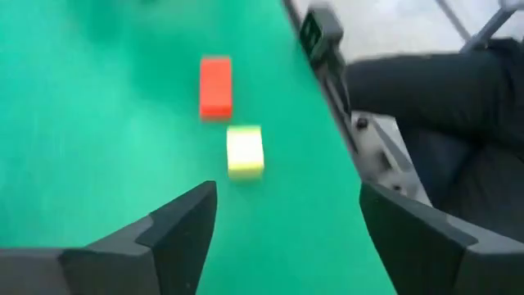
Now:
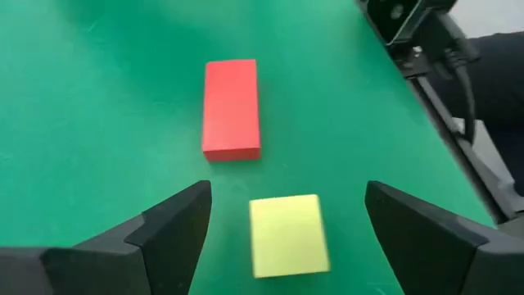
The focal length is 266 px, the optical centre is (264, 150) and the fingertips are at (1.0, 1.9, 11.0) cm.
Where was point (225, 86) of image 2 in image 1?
[212, 73]
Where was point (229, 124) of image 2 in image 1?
[215, 94]
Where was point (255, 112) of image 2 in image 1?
[230, 88]
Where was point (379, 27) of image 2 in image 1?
[305, 47]
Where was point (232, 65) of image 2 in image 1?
[216, 62]
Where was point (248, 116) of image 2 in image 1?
[226, 90]
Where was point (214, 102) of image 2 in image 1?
[206, 81]
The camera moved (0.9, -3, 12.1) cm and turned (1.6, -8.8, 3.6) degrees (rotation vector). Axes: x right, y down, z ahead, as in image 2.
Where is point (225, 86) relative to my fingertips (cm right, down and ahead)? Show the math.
Match in image 1: (212, 73)
Lens distortion: small, but the point shifts too little to triangulate reliably
Depth ≈ 16.2 cm
Right of the camera = (x - centre x) * depth / focal length = (225 - 264) * 16.2 / 266 = -2.4 cm
Down from the camera = (y - centre y) * depth / focal length = (86 - 150) * 16.2 / 266 = -3.9 cm
From the fingertips = (right, down, depth) - fingertips = (-2.4, -3.9, 16.2) - (1.0, 1.9, 11.0) = (-3.4, -5.8, 5.2) cm
Would closing now pinch that exact spot? no
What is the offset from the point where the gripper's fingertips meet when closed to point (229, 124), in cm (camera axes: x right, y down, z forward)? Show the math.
Match in image 1: (215, 94)
Lens distortion: small
With the camera's turn undone = (215, 94) rotated by (-1.6, 8.8, -3.6) degrees = (253, 104)
Disparity in x = 253 - 229 = 24 px
Pixels from centre = 253 - 264 = -11 px
Depth = (focal length * move right - pixels from centre * move ahead) / disparity = (266 * 0.9 - (-11) * 12.1) / 24 = (239.4 - (-133.1)) / 24 = 372.5 / 24 = 15.5 cm
Right of the camera = (x - centre x) * depth / focal length = (229 - 264) * 15.5 / 266 = -2.0 cm
Down from the camera = (y - centre y) * depth / focal length = (124 - 150) * 15.5 / 266 = -1.5 cm
From the fingertips = (right, down, depth) - fingertips = (-2.0, -1.5, 15.5) - (1.0, 1.9, 11.0) = (-3.0, -3.4, 4.5) cm
Would closing now pinch that exact spot? no
